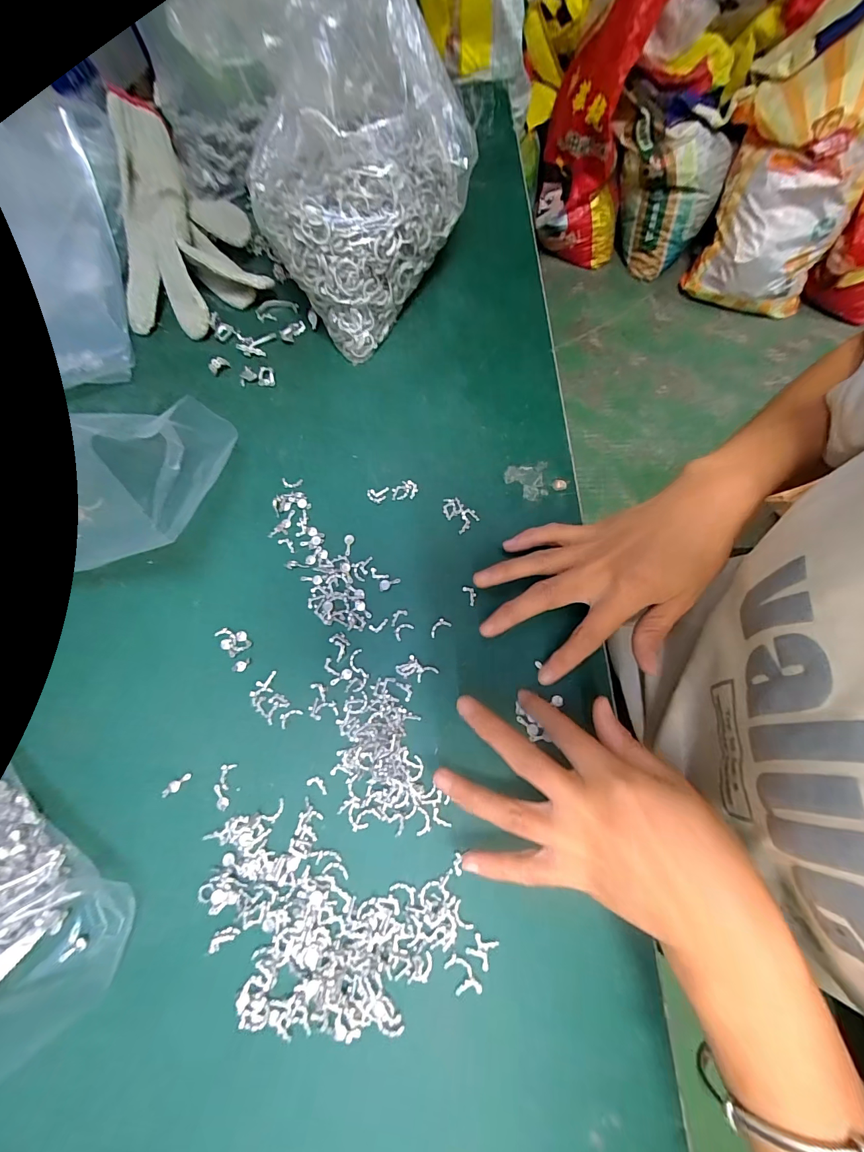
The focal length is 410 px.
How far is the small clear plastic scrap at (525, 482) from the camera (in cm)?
30.5
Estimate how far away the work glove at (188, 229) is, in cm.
34.0
